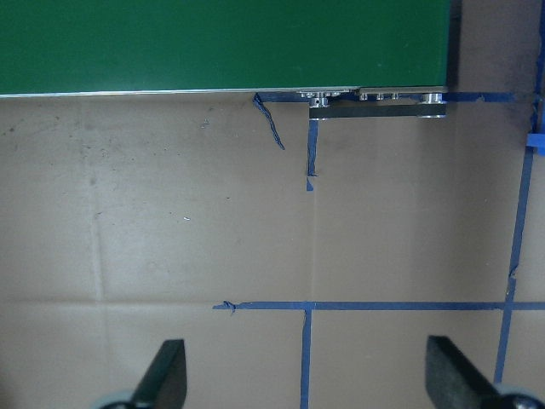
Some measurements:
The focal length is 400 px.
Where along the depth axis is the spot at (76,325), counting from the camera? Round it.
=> 48 cm
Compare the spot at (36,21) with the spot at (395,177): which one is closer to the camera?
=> the spot at (36,21)
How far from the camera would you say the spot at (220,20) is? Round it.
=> 35 cm
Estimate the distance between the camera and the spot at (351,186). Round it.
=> 45 cm
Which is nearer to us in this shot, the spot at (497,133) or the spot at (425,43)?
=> the spot at (425,43)
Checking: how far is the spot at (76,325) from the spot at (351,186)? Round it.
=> 37 cm
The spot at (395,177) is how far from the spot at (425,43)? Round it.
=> 15 cm
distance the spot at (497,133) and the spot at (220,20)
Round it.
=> 32 cm
